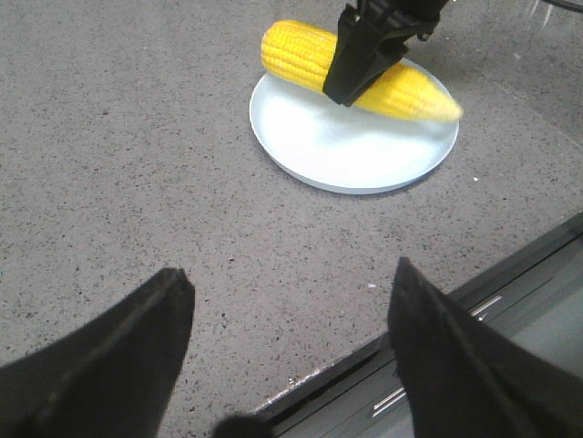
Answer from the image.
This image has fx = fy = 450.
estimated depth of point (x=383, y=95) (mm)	365
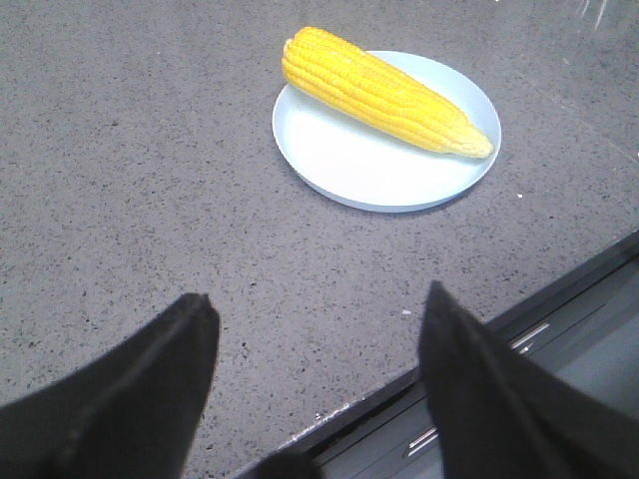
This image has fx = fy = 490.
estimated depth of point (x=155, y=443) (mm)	89
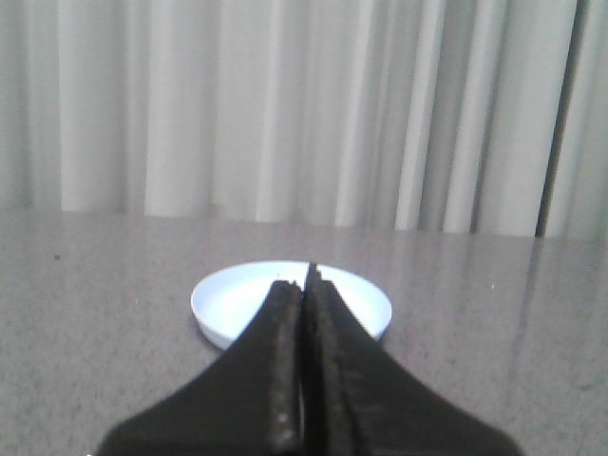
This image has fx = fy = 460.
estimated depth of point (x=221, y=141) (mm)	744
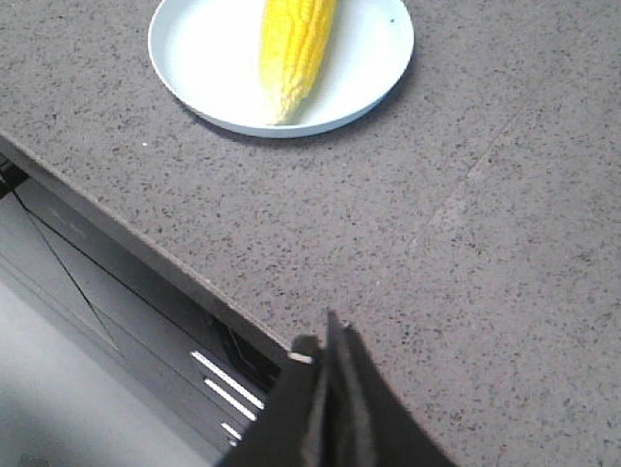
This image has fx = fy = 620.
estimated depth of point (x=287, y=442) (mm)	79
